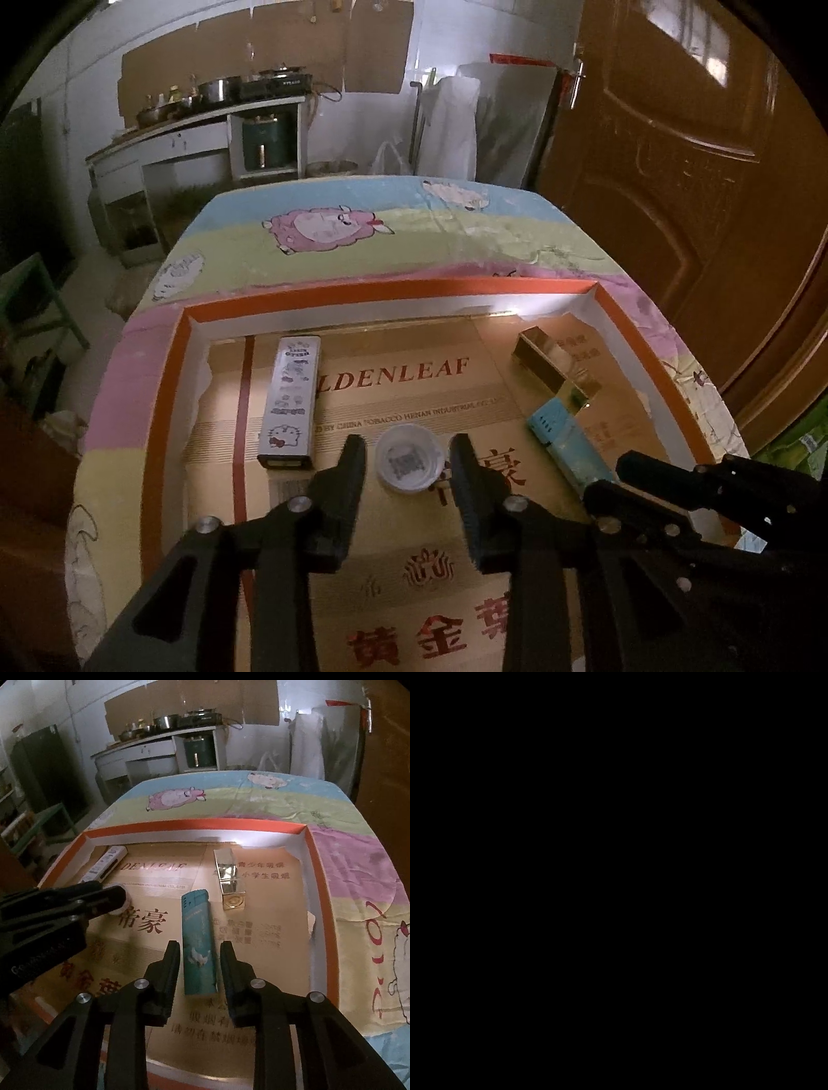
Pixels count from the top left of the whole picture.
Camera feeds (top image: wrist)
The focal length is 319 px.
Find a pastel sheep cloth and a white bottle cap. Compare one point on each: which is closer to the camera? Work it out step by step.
Pastel sheep cloth: at (331, 227), depth ≈ 29.4 cm
White bottle cap: at (409, 464), depth ≈ 13.7 cm
Comparison: 13.7 < 29.4
Closer: white bottle cap
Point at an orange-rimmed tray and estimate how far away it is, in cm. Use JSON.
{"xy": [361, 289], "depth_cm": 18.3}
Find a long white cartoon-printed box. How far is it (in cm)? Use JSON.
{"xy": [290, 401], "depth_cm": 14.5}
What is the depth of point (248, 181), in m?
1.225
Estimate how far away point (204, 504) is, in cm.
11.6
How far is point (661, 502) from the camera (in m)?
0.140
